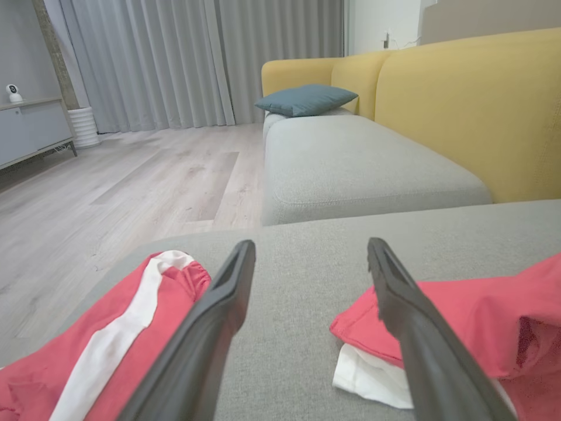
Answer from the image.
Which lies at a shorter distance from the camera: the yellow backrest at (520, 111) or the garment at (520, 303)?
The closer one is the garment.
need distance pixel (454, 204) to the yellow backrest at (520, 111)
Best guess: 25.8 cm.
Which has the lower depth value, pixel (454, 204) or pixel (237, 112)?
That's pixel (454, 204).
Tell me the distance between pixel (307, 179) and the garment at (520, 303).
56.8 cm
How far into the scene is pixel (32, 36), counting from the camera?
It's 270.1 cm away.
